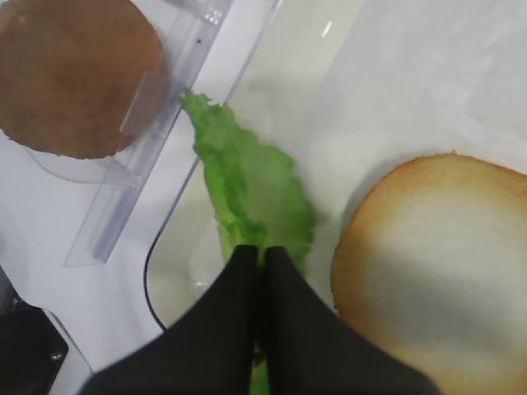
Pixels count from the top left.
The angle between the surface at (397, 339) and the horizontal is 2°.
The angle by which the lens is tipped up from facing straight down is 34°.
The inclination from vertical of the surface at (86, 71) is 7°.
